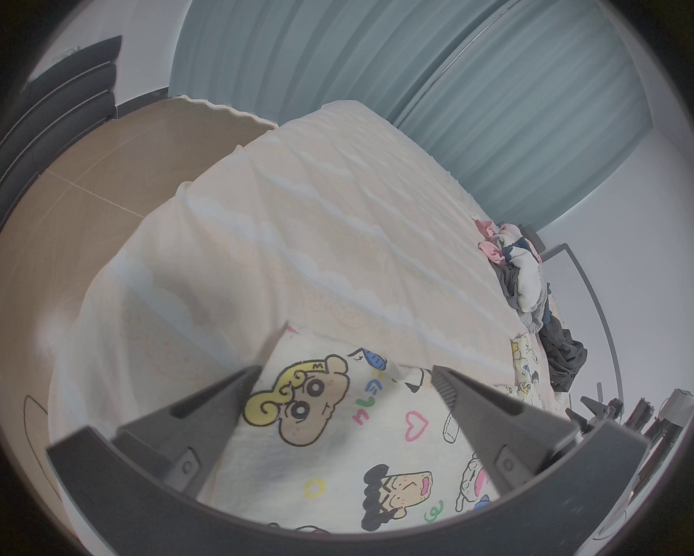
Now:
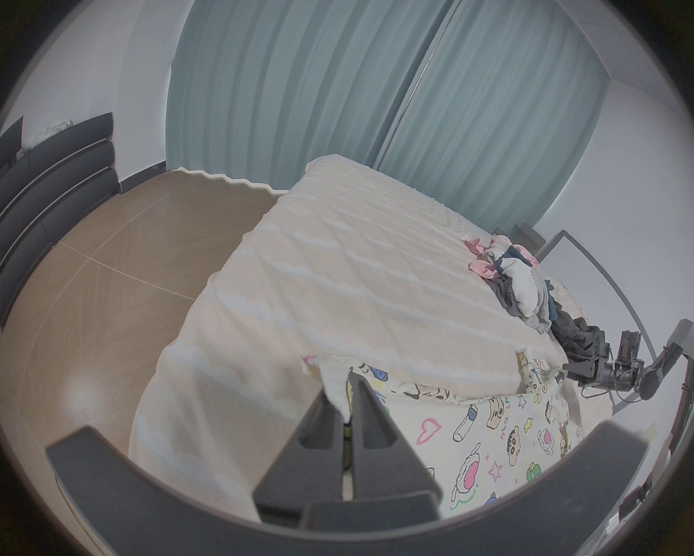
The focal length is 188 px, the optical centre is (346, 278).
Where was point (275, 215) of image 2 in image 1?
[282, 131]
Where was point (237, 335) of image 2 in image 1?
[199, 251]
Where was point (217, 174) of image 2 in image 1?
[222, 105]
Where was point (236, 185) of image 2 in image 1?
[241, 117]
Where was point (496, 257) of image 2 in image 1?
[505, 244]
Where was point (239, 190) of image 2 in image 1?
[243, 123]
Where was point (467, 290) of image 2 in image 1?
[477, 267]
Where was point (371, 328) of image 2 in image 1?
[383, 277]
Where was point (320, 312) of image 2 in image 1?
[322, 242]
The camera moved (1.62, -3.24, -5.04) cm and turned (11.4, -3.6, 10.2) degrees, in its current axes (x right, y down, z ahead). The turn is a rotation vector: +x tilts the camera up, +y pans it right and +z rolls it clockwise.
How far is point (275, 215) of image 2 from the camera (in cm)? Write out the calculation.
Match in image 1: (282, 131)
Lens distortion: too large to triangulate
Depth ≈ 31.5 cm
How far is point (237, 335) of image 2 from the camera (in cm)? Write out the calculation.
Match in image 1: (199, 251)
Lens distortion: too large to triangulate
Depth ≈ 14.9 cm
